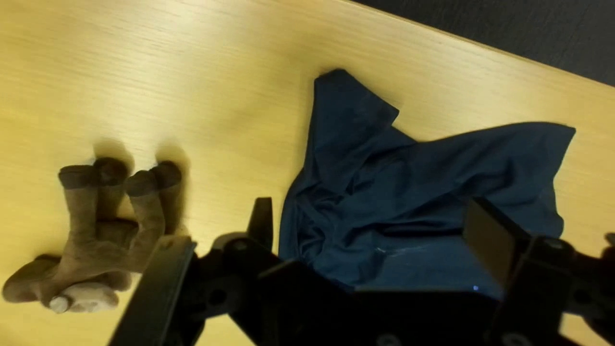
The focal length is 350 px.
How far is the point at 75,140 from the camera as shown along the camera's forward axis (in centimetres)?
36.6

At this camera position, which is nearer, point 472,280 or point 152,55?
point 152,55

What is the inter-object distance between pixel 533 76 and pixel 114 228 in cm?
46.8

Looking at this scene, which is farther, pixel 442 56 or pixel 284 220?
pixel 284 220

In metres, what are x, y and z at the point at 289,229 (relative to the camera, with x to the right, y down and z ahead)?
(-0.022, 0.065, 0.410)

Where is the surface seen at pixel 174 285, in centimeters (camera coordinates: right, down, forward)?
(-3.6, 2.9, 9.3)

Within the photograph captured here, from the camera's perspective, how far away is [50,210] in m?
0.40

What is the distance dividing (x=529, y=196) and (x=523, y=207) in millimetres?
17

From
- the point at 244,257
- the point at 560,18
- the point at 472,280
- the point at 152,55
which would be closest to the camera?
the point at 244,257

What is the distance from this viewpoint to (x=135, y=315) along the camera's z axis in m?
0.08

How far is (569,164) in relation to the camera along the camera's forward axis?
1.341 feet

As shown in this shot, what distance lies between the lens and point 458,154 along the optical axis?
39.0 centimetres

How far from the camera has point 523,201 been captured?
390mm

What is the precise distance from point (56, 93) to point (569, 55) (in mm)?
1379

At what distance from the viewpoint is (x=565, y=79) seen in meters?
0.37

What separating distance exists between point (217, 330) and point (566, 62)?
1.31 metres

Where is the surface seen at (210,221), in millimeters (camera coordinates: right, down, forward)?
(-115, 56, 415)

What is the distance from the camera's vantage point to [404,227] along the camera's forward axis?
417 mm

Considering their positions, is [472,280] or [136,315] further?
[472,280]

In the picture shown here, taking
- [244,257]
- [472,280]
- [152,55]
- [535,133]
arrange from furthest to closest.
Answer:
1. [472,280]
2. [535,133]
3. [152,55]
4. [244,257]

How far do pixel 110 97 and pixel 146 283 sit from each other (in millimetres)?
316

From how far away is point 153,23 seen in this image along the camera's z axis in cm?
32.6

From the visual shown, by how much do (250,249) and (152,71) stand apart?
292 millimetres
